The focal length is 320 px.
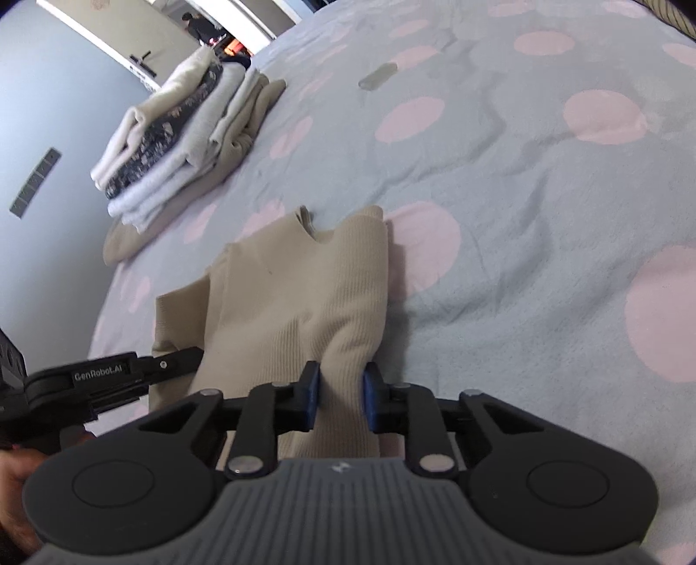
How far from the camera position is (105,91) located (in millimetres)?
1330

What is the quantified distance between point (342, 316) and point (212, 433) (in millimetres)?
88

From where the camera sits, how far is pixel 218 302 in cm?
24.6

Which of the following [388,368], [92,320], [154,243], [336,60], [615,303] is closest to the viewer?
[615,303]

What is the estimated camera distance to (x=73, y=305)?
3.818 feet

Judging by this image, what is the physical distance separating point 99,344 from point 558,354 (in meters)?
0.843

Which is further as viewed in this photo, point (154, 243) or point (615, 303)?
point (154, 243)

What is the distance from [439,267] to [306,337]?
8.9 centimetres

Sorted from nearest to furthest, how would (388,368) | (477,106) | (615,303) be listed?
(615,303)
(388,368)
(477,106)

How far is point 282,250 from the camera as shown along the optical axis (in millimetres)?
236

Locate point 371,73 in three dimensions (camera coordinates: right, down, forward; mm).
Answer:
(36, -289, 360)

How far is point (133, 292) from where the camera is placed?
539 mm

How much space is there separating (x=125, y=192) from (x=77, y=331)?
1.191m

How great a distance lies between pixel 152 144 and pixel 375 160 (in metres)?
0.352

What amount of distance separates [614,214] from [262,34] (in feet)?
13.937

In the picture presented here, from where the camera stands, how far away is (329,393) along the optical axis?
0.131 m

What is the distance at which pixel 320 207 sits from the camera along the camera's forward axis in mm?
281

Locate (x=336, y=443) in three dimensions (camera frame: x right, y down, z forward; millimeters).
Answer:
(-3, 63, 124)

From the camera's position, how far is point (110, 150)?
0.389m

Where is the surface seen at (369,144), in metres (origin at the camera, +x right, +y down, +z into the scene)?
(0.024, -0.139, 0.283)

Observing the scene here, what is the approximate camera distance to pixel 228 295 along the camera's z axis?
0.779ft

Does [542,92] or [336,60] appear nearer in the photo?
[542,92]

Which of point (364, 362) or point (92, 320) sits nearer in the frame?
point (364, 362)
